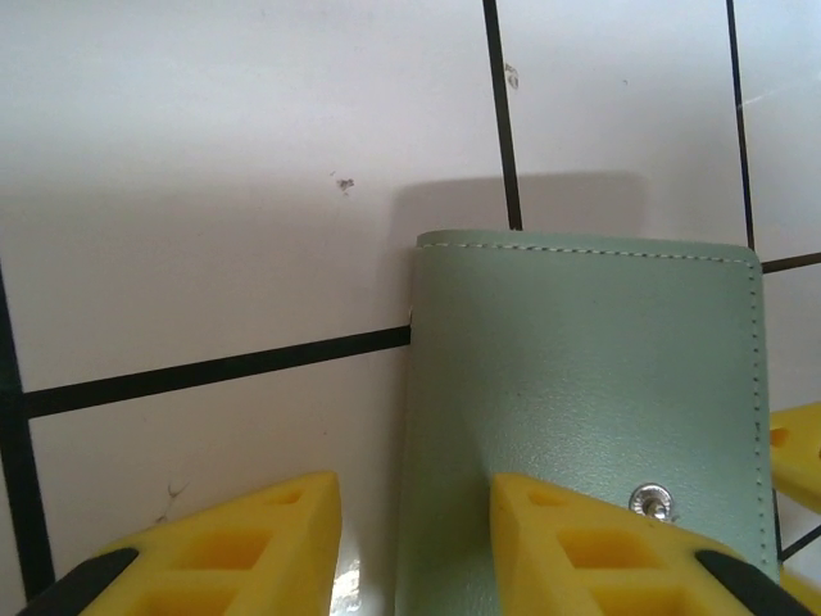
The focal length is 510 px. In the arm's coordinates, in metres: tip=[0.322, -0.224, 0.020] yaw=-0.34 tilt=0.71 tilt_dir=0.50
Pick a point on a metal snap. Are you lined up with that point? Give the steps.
Metal snap: pixel (654, 501)
Going straight down, the gripper lands at: (415, 495)
Offset right in the picture ≈ 0.043 m
Offset up in the picture ≈ -0.002 m
Picture right, in the arm's axes = (cos(yaw), sin(yaw)) = (cos(-0.34), sin(-0.34)) = (0.943, -0.333)
Picture up, in the arm's axes = (-sin(yaw), cos(yaw)) = (0.333, 0.943)
Move = offset right · picture right + offset up · picture up = 0.043 · (0.943, -0.333) + (-0.002) · (0.333, 0.943) = (0.040, -0.016) m
Goal = tip + move = (0.322, -0.224) + (0.040, -0.016) = (0.362, -0.240) m
Distance to move = √(0.040² + (-0.016)²) = 0.043 m
Lined up (within 0.02 m)? 0.043 ≥ 0.02, so no
